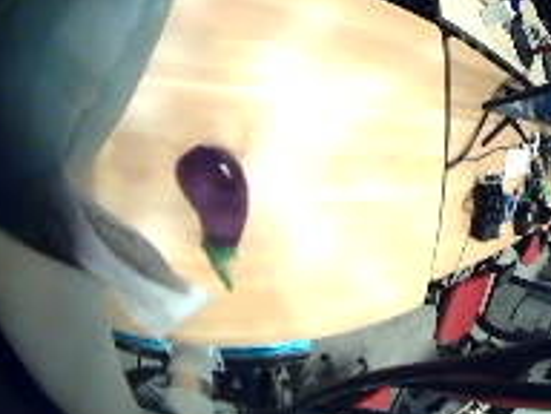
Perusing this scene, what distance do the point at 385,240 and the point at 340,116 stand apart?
268mm

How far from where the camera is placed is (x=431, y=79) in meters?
0.334

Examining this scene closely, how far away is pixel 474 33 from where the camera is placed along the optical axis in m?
0.336

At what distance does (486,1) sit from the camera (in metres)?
0.290

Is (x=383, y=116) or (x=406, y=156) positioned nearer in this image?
(x=383, y=116)

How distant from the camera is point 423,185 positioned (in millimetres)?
401

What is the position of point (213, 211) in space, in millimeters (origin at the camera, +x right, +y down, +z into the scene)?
(-79, 8, 292)

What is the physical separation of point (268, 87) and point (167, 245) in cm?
30.6

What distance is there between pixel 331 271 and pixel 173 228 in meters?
0.282

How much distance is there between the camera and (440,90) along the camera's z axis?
344 mm

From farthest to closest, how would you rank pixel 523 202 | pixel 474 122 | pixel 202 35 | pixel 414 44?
pixel 523 202, pixel 474 122, pixel 414 44, pixel 202 35

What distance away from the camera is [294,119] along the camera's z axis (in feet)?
1.091

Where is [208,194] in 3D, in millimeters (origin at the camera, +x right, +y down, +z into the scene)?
(-84, -13, 279)

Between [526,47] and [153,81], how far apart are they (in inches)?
56.12

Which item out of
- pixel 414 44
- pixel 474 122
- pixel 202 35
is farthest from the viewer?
pixel 474 122

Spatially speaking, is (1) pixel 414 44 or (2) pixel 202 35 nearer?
(2) pixel 202 35

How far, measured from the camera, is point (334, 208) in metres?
0.383

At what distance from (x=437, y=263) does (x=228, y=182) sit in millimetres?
600

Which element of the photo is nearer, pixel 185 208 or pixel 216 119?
pixel 216 119

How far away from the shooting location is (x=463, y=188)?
18.86 inches

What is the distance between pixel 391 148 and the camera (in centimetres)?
36.7

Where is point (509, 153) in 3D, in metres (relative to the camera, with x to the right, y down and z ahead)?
(0.850, -0.112, 0.487)

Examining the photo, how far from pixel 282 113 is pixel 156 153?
21.0cm
